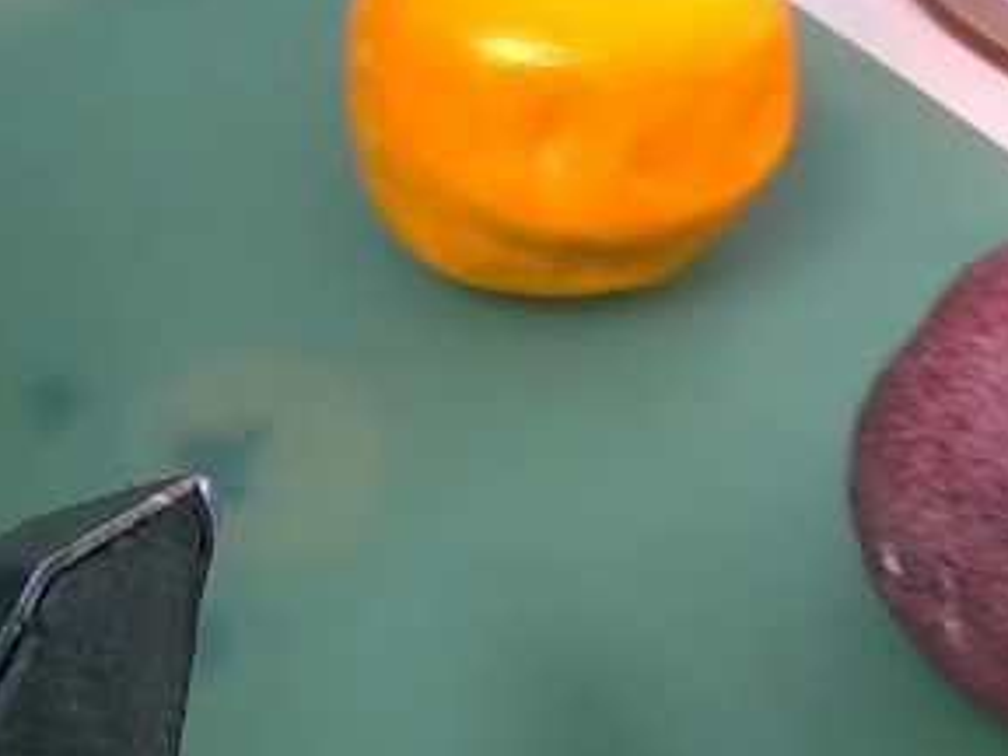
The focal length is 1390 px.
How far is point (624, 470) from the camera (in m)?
0.215
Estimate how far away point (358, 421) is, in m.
0.222
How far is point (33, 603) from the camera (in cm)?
7.3
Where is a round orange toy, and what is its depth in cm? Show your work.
Location: (568, 29)
Opposite edges: (351, 77), (792, 77)
Size in pixels = 792 - 351 = 441 px
True size ≈ 6.7 cm
Distance from the camera = focal length × true size / size in pixels = 1390 × 6.7 / 441 = 21.1 cm
